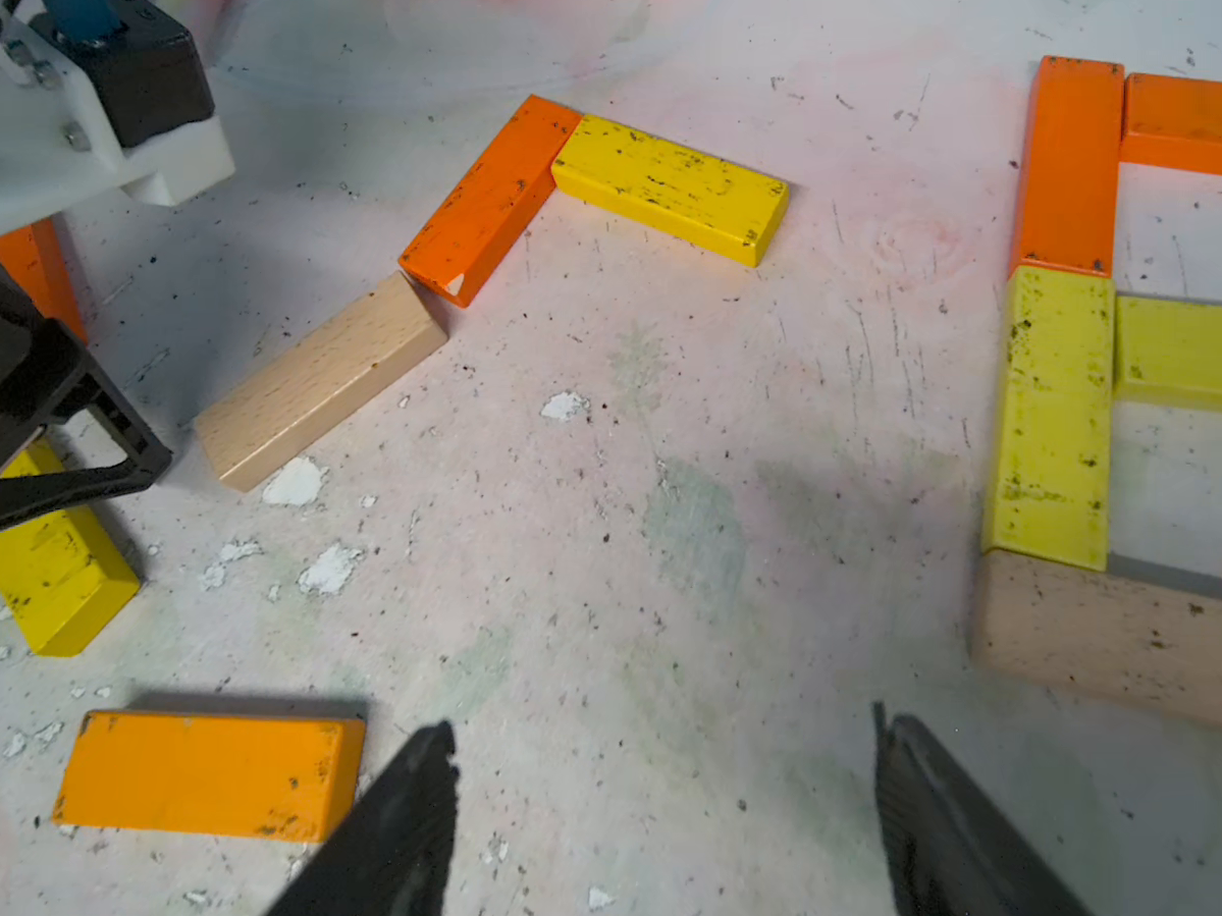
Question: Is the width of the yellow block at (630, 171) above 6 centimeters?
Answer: Nope

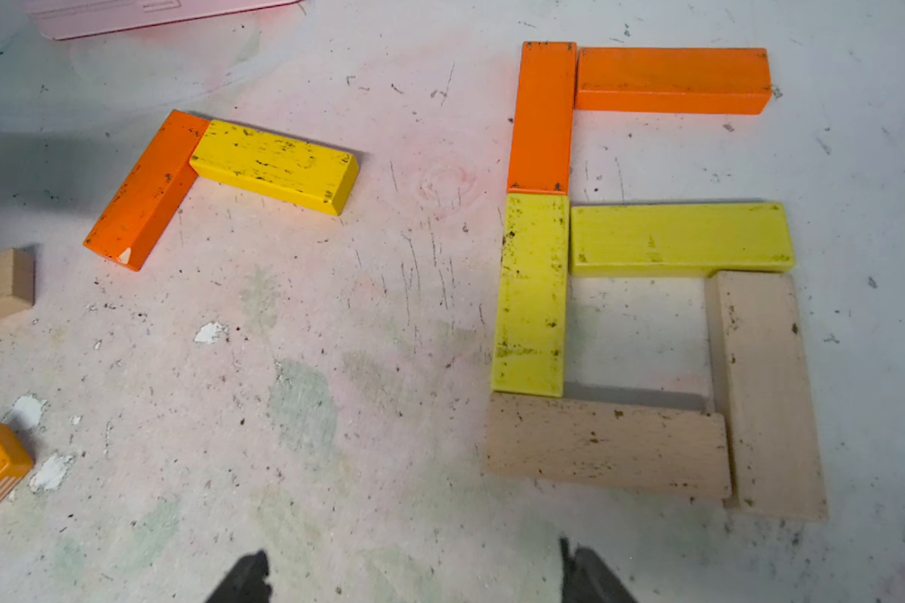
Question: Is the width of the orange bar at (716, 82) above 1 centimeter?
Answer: Yep

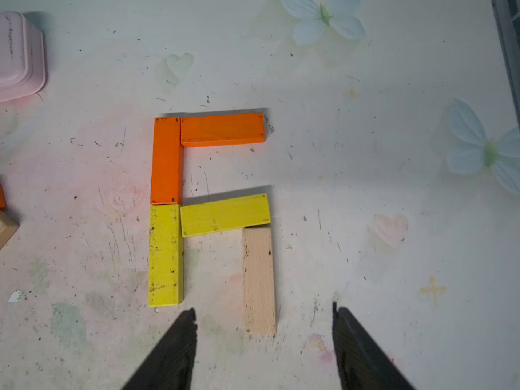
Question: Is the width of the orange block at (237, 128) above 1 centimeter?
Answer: Yep

